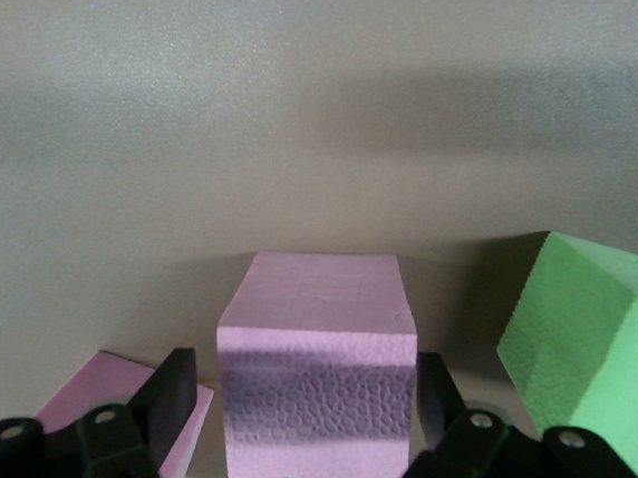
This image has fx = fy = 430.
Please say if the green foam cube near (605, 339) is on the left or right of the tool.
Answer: right
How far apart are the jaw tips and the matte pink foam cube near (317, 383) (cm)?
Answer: about 3.4 cm
